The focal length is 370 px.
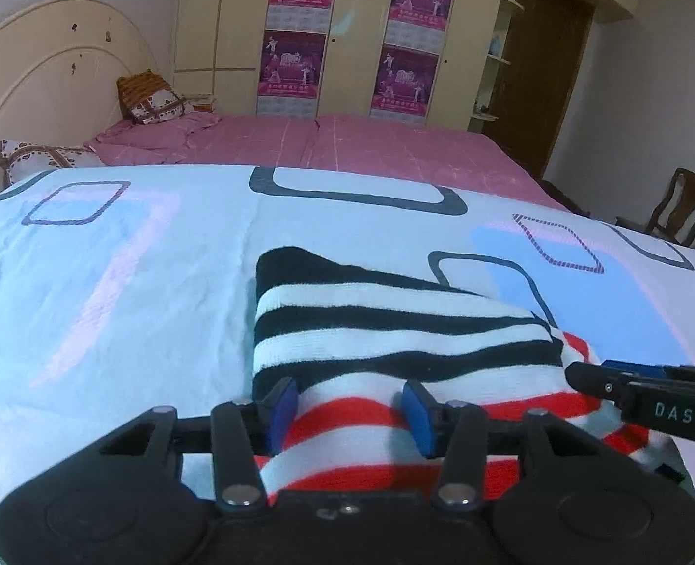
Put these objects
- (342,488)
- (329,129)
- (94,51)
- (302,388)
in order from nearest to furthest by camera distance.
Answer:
(342,488) < (302,388) < (94,51) < (329,129)

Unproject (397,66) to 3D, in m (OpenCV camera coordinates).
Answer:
(0.325, -1.435, 2.106)

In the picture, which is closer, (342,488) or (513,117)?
(342,488)

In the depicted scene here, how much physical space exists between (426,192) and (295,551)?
43.2 cm

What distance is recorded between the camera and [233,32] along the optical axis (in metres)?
1.824

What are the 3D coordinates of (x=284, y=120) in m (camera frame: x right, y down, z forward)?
(-0.321, -0.826, 1.712)

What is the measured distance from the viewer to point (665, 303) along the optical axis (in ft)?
1.119

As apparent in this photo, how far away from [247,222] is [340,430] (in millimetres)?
239

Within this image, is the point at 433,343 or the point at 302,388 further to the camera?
the point at 433,343

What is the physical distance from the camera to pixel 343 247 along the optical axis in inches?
12.04

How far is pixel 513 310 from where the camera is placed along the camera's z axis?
221 mm

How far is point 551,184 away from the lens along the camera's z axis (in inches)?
125.81

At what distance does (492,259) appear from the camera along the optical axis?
13.21 inches

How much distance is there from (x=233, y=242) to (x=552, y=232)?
15.28 inches

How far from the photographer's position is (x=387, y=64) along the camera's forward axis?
2.090 meters

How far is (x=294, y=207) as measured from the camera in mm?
352

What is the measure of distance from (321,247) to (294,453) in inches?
8.06

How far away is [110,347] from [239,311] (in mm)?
86

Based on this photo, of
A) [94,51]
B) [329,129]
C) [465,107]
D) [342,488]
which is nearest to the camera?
[342,488]

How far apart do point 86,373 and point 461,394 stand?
19.9 cm

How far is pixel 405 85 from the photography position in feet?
7.203

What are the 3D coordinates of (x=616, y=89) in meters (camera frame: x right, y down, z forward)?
(2.299, -1.713, 2.184)

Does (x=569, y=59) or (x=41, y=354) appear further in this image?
(x=569, y=59)
